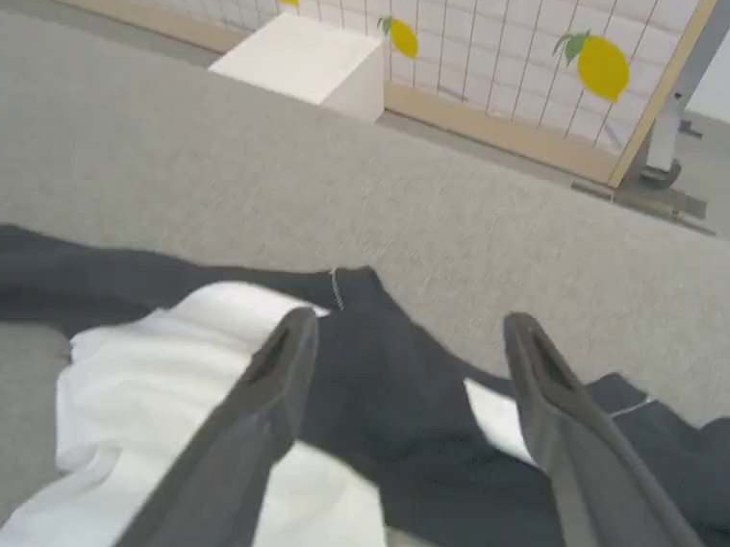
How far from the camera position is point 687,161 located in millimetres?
849

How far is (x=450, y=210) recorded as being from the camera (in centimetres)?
31.4

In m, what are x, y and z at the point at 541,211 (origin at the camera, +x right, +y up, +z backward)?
(0.121, 0.043, -0.316)

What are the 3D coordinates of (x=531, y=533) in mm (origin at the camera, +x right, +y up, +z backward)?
(65, -101, -179)

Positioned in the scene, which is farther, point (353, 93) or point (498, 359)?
point (353, 93)

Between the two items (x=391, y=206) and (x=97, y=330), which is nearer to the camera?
(x=97, y=330)

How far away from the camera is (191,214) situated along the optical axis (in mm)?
308

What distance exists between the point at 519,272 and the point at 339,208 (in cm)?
12.2

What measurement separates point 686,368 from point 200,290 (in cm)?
26.1

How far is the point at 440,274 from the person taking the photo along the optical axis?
27.9 cm

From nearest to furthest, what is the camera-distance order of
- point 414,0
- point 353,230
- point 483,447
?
1. point 483,447
2. point 353,230
3. point 414,0

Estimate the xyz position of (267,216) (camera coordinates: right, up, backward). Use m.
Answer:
(-0.062, 0.037, -0.307)

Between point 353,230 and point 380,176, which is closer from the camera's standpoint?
point 353,230

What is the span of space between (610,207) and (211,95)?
324mm

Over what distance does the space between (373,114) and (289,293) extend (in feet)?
2.412

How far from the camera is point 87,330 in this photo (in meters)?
0.255

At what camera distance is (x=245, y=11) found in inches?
37.59

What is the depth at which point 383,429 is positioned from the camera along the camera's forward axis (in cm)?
19.1

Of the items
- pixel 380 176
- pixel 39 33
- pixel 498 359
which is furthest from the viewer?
pixel 39 33

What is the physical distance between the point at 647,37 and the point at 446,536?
2.308 ft

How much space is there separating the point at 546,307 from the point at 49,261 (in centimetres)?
27.1

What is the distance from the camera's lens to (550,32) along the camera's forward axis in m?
0.682

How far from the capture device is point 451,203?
0.319 meters
